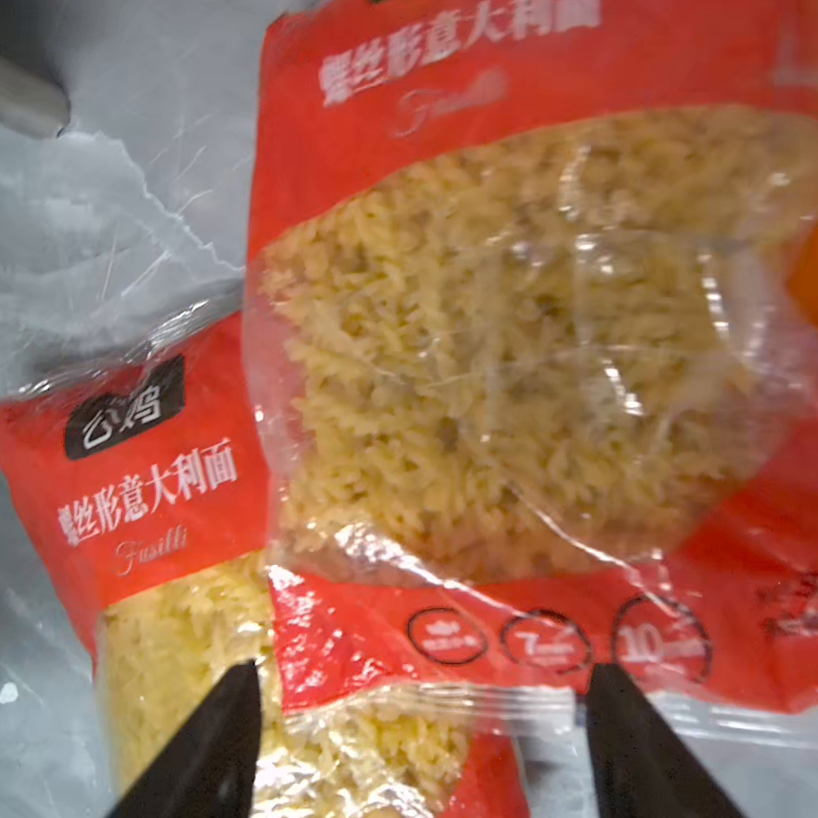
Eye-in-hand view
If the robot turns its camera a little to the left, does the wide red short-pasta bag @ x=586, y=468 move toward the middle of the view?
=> No
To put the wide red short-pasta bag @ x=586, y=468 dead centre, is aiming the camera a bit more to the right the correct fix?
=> Yes
